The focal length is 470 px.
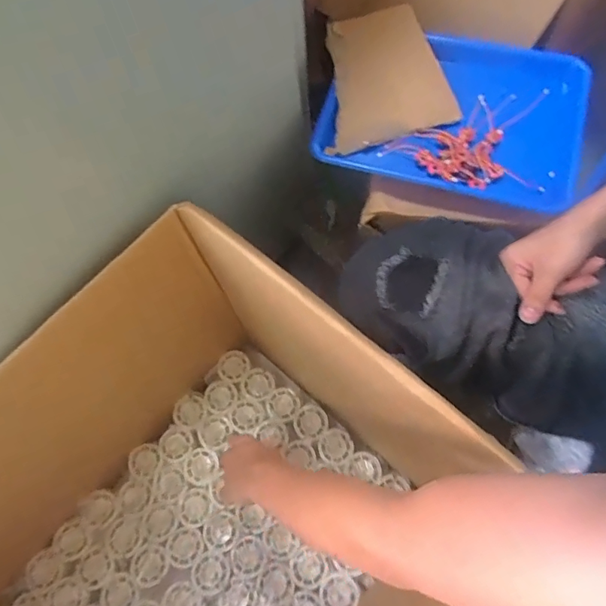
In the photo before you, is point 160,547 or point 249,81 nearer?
point 249,81

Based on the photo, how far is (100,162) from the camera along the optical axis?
455mm

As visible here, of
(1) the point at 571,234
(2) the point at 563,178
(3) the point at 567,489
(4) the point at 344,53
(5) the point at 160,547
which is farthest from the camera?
(5) the point at 160,547

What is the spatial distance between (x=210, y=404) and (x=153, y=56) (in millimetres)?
537

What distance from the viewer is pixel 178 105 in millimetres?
481

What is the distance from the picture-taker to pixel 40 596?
701 mm

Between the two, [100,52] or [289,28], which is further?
[289,28]

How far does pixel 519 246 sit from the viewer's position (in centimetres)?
49.1

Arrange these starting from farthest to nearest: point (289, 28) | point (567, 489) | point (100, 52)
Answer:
point (289, 28) → point (100, 52) → point (567, 489)

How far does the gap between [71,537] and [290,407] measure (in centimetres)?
38.4

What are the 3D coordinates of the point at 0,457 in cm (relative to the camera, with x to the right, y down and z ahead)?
(-35.0, 17.9, 55.3)

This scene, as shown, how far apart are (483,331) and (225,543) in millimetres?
508

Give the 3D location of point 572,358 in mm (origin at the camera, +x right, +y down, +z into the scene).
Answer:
(283, 58, 489)

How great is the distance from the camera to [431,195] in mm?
602

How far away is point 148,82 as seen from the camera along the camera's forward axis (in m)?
0.441

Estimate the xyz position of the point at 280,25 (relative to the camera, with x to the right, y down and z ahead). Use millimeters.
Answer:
(-24, -306, 515)

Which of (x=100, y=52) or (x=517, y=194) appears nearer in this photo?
(x=100, y=52)

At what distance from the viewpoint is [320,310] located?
42.7 cm

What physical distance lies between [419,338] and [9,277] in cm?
40.1

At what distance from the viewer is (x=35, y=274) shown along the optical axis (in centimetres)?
44.8

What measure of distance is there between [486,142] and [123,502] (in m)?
0.749

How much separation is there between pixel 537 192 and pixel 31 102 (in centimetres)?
56.0

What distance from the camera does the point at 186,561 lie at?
708mm
